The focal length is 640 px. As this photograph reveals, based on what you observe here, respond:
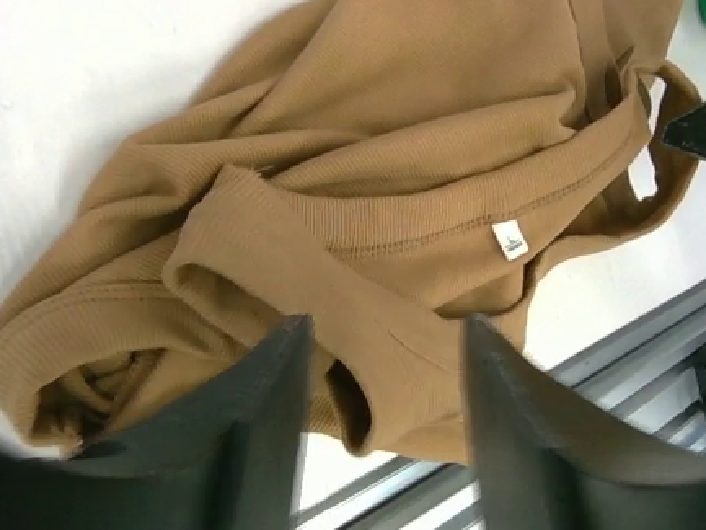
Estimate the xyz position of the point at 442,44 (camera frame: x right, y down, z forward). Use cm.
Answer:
(3.8, -9.3, 26.4)

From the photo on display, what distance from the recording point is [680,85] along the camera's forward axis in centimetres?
29.4

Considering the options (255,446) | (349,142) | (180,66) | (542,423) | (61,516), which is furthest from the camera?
(349,142)

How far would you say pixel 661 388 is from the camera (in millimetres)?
381

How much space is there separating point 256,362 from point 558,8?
223 mm

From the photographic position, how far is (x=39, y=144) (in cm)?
20.1

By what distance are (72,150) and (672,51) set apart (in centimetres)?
36.9

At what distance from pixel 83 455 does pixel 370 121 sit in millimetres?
203

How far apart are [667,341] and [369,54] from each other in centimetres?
26.9

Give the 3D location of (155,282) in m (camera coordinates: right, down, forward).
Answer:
(-0.059, 0.005, 0.195)

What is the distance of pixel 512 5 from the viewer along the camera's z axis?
0.871 ft

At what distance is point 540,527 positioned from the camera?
9.5 cm

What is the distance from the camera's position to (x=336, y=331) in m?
0.188

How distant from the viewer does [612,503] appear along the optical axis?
2.52 inches

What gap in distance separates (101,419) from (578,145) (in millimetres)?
209

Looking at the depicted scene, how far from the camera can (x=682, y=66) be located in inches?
15.99

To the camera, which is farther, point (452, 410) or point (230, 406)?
point (452, 410)

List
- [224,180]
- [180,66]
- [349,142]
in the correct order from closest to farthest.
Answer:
[224,180], [180,66], [349,142]

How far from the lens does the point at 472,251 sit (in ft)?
0.843

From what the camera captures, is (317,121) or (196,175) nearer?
(196,175)

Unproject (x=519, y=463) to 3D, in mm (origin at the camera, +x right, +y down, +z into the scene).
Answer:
(27, 32, 102)

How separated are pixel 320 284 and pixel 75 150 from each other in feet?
0.301
